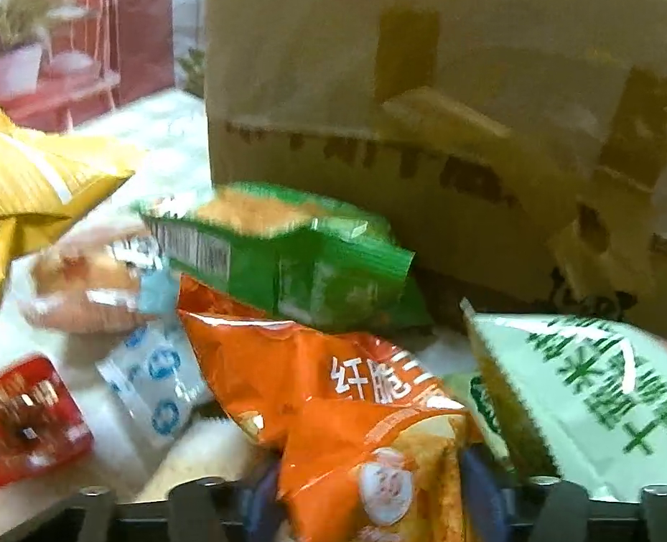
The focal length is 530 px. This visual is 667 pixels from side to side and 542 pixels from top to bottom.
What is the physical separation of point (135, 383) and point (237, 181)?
0.141 metres

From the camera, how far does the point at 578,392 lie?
14.4cm

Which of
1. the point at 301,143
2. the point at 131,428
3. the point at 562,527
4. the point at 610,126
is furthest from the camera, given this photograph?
the point at 301,143

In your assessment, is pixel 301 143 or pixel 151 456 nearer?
pixel 151 456

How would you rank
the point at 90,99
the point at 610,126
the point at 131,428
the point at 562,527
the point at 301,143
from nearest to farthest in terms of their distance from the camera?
the point at 562,527
the point at 610,126
the point at 131,428
the point at 301,143
the point at 90,99

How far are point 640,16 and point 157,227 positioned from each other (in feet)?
0.748

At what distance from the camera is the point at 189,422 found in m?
0.245

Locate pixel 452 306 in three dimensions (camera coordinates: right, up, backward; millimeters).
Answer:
(68, -20, -301)

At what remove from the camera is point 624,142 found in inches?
8.22

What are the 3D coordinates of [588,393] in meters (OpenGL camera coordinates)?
(0.075, -0.035, -0.143)

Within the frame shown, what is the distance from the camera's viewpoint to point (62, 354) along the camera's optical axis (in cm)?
27.9

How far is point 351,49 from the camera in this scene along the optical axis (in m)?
0.246

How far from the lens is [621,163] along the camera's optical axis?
0.214 m

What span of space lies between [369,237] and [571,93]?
0.109 meters

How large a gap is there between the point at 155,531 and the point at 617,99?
0.746ft

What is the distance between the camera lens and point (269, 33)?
0.262 m

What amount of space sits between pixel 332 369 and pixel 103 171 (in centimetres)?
10.5

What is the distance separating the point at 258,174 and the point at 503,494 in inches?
10.02

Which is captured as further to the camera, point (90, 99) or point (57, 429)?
point (90, 99)

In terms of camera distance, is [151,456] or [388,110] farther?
[388,110]

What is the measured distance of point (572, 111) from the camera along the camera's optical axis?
214mm

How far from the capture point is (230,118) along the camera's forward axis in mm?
302

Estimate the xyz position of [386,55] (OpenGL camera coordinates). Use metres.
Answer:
(0.023, 0.102, -0.240)
